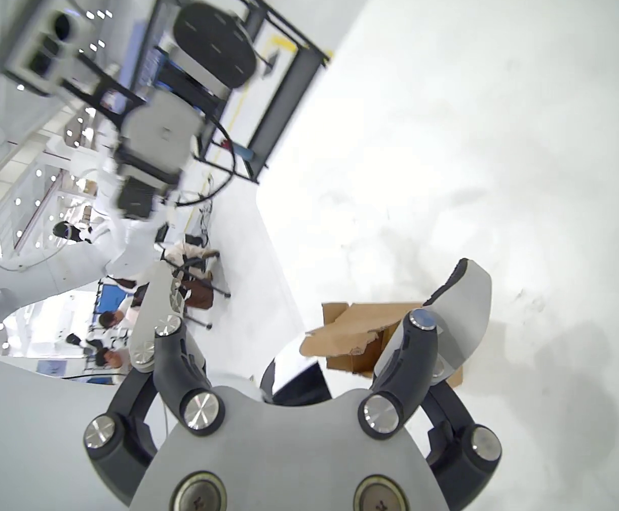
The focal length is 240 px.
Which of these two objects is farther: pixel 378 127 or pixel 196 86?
pixel 378 127

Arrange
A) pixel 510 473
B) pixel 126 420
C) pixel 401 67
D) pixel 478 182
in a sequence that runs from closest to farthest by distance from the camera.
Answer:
pixel 126 420 → pixel 510 473 → pixel 478 182 → pixel 401 67

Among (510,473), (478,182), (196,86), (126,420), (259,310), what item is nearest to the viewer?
(126,420)

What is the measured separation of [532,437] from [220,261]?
2459 millimetres

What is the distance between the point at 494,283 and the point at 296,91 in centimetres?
137.1

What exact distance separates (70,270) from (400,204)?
1.814ft

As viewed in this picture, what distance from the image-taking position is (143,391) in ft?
0.25

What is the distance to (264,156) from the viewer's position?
54.55 inches

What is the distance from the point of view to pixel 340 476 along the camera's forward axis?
5.1 cm

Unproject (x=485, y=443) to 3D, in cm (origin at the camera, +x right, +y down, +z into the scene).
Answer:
(5.0, 5.4, 6.8)

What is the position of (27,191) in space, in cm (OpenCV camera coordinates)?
(-409.6, -91.1, 317.7)

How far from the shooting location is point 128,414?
0.235 feet

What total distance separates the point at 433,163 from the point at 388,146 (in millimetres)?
91

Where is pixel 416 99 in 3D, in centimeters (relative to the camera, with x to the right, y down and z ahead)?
(15.8, -23.2, 35.5)

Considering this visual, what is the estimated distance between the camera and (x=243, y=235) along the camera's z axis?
80.98 inches

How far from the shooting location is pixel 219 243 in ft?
8.24

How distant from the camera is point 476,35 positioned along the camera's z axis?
0.29 m

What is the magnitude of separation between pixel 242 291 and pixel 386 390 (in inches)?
76.20

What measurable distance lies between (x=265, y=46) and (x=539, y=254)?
339.1cm

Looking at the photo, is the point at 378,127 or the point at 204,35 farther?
the point at 378,127

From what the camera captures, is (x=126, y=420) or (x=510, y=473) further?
(x=510, y=473)

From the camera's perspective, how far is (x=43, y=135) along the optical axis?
3.38m

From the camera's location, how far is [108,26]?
337.8 centimetres
